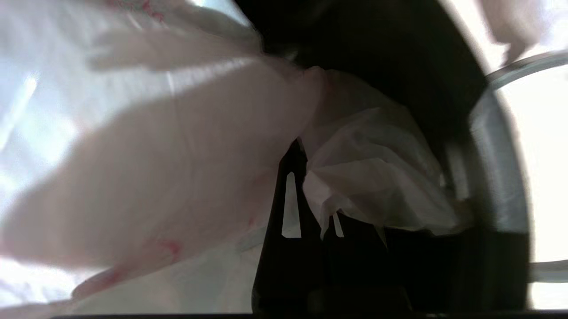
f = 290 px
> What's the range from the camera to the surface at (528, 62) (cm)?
Roughly 25.1 centimeters from the viewpoint.
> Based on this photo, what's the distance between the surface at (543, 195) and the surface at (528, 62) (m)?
Just about 0.138 meters.
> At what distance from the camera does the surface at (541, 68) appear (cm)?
It's about 25.2 centimeters away.
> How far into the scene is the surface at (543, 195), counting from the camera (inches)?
It's 11.4 inches away.
